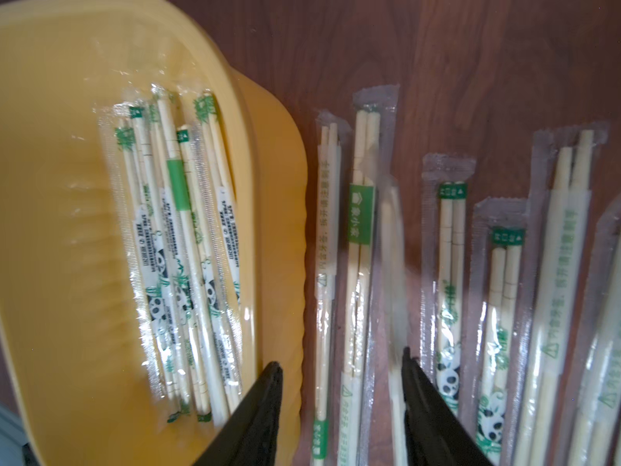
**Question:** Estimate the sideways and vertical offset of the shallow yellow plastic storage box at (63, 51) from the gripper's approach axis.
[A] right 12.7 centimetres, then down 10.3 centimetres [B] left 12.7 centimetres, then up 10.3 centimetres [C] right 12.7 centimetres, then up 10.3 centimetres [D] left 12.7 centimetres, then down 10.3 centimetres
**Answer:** B

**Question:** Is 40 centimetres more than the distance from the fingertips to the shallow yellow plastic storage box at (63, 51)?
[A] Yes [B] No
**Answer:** A

